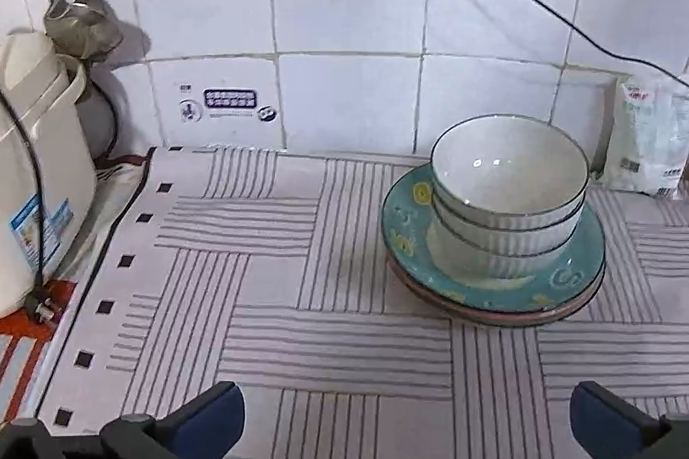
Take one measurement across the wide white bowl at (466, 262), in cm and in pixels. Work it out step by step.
Physical size ≈ 9.1 cm
Edges: (436, 247), (552, 263)
Apparent size = √((552 − 436)² + (263 − 247)²) = 117 px
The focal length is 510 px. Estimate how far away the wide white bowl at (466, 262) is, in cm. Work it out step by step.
Depth = focal length × physical size / apparent size = 510 × 9.1 / 117 = 39.7 cm
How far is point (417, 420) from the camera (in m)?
0.350
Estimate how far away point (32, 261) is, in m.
0.372
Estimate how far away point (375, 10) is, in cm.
44.6
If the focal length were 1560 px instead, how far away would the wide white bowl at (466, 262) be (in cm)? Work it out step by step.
Depth = focal length × physical size / apparent size = 1560 × 9.1 / 117 = 121.3 cm
